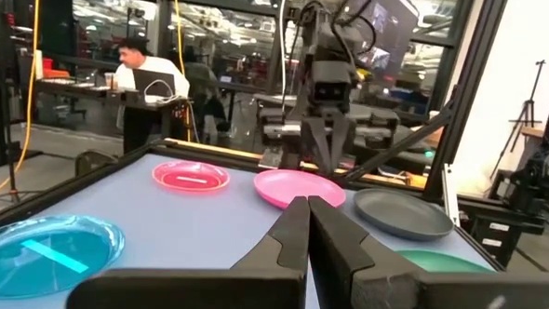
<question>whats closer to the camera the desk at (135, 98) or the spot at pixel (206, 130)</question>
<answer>The desk at (135, 98)</answer>
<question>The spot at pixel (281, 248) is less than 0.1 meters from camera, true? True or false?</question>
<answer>True</answer>
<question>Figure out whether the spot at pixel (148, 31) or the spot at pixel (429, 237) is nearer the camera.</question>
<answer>The spot at pixel (429, 237)</answer>
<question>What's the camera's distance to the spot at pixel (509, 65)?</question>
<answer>2.91 meters</answer>
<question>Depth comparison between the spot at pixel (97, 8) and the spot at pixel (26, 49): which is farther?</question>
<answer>The spot at pixel (97, 8)</answer>
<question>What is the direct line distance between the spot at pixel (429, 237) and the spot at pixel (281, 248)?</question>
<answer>0.57 meters</answer>
